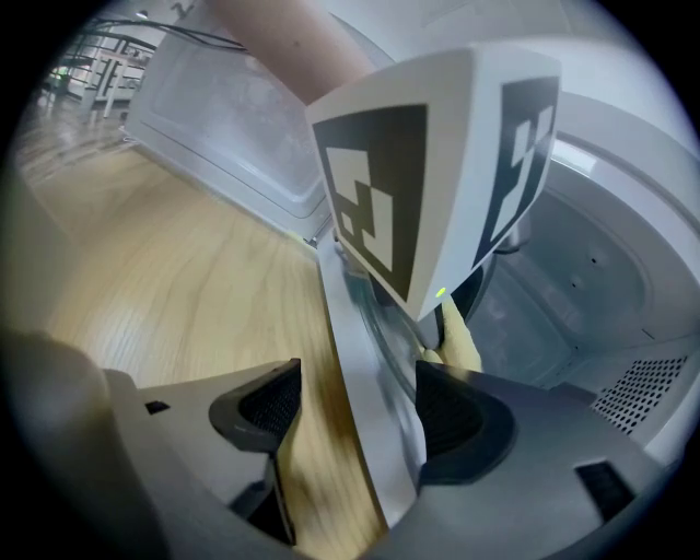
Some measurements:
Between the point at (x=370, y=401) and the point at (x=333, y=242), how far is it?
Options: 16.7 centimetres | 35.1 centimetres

16.7 centimetres

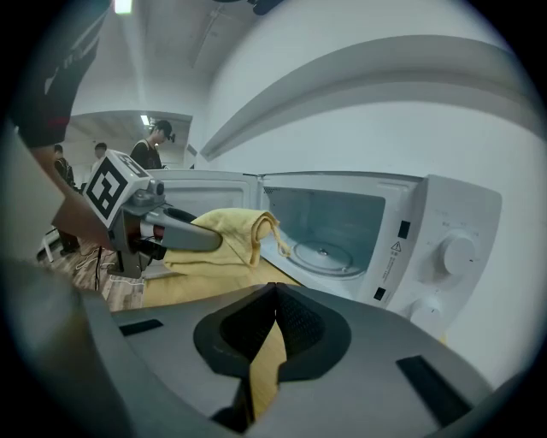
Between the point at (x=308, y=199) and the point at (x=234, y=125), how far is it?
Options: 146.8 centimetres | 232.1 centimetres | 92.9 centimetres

92.9 centimetres

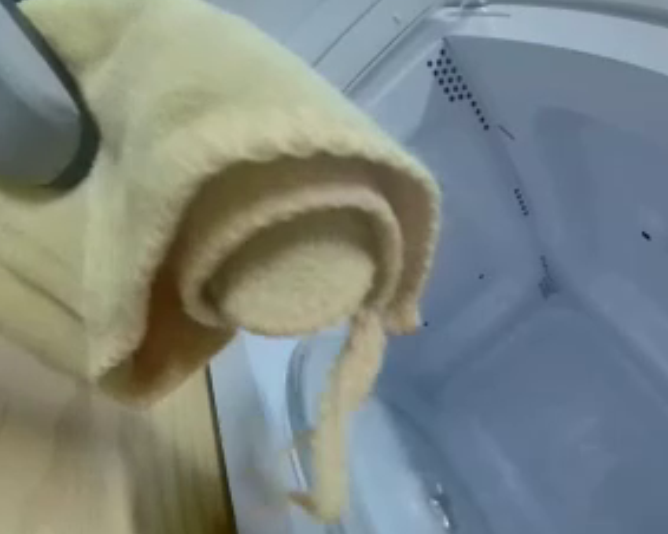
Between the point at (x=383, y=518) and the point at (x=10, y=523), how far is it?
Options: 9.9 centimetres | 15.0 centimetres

15.0 centimetres

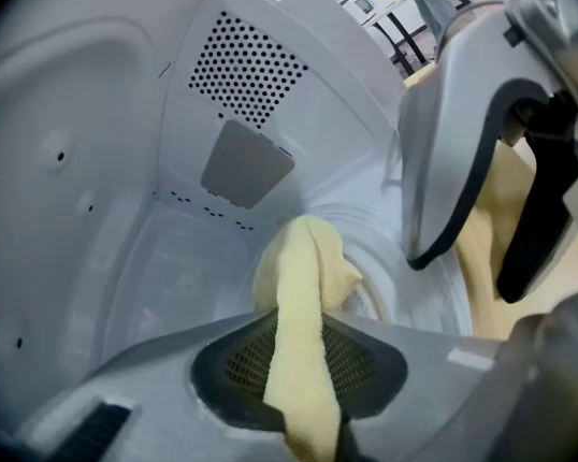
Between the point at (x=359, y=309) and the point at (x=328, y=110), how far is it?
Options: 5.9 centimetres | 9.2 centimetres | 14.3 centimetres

14.3 centimetres

